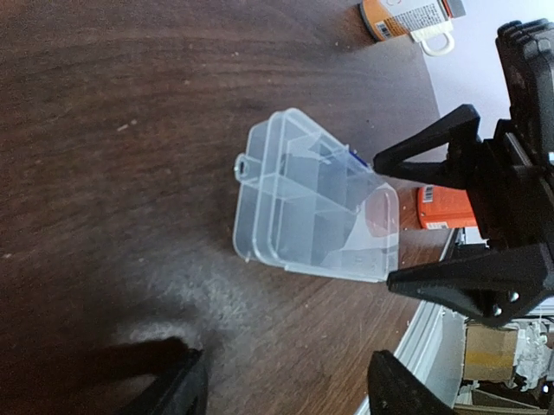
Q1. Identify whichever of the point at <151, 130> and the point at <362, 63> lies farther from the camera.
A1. The point at <362, 63>.

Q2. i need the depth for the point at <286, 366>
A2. 132 mm.

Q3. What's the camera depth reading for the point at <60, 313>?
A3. 63 mm.

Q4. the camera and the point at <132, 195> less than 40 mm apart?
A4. No.

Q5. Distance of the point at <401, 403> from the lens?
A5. 63 mm.

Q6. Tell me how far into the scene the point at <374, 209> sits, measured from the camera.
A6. 179 mm.

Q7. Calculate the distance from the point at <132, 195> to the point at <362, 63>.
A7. 234 mm.

